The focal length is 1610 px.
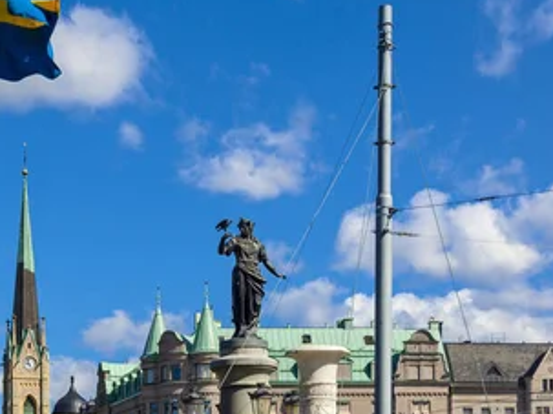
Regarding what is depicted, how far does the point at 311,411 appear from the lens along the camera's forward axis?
28447 millimetres

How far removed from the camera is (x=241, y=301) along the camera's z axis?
2842cm

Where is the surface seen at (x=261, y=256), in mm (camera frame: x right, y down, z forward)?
(-258, 865, 28327)

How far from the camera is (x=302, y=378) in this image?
2875cm

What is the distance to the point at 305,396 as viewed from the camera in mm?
28498

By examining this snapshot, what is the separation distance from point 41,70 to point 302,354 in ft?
29.5

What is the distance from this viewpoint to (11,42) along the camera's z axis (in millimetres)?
21318

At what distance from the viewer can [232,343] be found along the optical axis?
2795cm

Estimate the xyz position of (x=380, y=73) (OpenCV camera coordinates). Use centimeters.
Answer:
(129, -166, 2008)

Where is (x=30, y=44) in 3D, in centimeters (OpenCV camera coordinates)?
(-330, -218, 2138)

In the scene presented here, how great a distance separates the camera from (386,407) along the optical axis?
1989 centimetres

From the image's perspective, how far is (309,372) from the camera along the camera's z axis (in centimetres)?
2855

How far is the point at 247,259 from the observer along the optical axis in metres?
28.3
